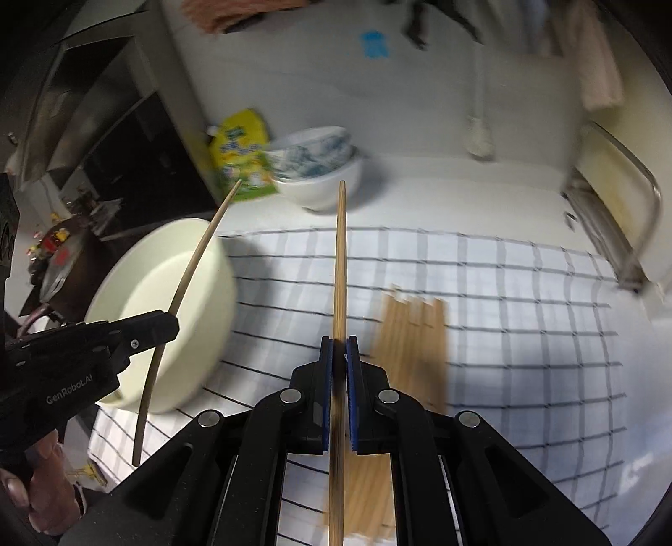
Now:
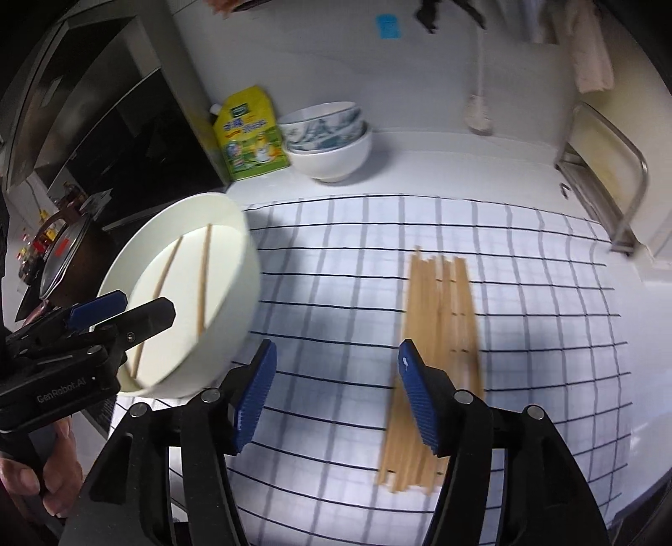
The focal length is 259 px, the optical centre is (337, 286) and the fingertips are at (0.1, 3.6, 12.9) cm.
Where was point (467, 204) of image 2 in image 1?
[454, 239]
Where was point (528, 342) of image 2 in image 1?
[507, 397]
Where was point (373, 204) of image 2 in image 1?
[353, 237]
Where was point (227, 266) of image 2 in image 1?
[197, 294]
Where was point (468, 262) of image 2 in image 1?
[448, 304]
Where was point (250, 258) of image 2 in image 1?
[224, 287]
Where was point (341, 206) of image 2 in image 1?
[321, 237]
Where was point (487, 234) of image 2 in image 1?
[474, 272]
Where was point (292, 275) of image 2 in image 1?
[266, 308]
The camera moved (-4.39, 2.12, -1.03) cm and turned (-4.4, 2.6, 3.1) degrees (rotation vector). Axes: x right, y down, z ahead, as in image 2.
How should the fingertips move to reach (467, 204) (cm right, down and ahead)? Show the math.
Match in image 1: (454, 239)
Lens distortion: too large to triangulate
Estimated depth ≈ 28.1 cm
Right of the camera ≈ 16.1 cm
Down from the camera ≈ -10.2 cm
From the fingertips = (right, down, depth) − fingertips = (16.1, -10.2, 28.1) − (0.1, 3.6, 12.9) = (16.0, -13.8, 15.2) cm
Between the fingers? no
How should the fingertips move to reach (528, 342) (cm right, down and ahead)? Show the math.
Match in image 1: (507, 397)
Lens distortion: too large to triangulate
Estimated depth ≈ 20.6 cm
Right of the camera ≈ 19.5 cm
Down from the camera ≈ 5.7 cm
From the fingertips = (right, down, depth) − fingertips = (19.5, 5.7, 20.6) − (0.1, 3.6, 12.9) = (19.4, 2.1, 7.7) cm
Between the fingers? no
